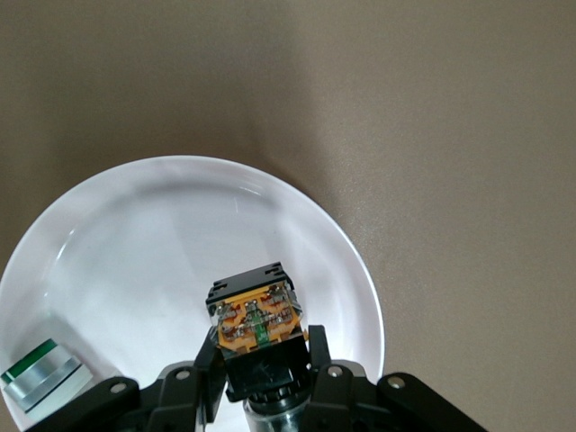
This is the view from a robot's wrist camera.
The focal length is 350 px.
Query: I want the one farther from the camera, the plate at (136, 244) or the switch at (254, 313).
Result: The plate sits farther back.
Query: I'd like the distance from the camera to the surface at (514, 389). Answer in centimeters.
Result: Its depth is about 19.2 centimeters.
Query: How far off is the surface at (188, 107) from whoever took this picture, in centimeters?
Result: The surface at (188, 107) sits about 16.9 centimeters away.
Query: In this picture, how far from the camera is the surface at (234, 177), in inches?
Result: The camera is 6.5 inches from the surface at (234, 177).
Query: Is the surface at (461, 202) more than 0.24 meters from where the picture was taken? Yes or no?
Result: No
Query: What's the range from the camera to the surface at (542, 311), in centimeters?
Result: I'd estimate 18.6 centimeters.
